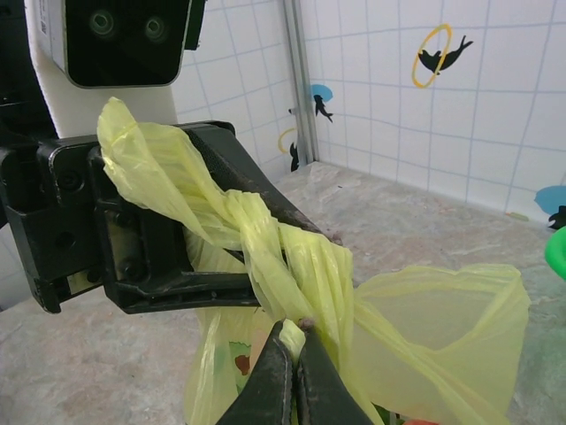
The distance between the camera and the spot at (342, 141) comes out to 0.840m.
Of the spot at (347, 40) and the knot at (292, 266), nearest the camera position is the knot at (292, 266).
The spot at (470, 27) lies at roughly 0.519m from the camera.
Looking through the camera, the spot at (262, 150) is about 0.856m away.
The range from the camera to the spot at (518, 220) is 0.570m.
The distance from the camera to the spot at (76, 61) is 0.105m.
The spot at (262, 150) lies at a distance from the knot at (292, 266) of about 0.775m.
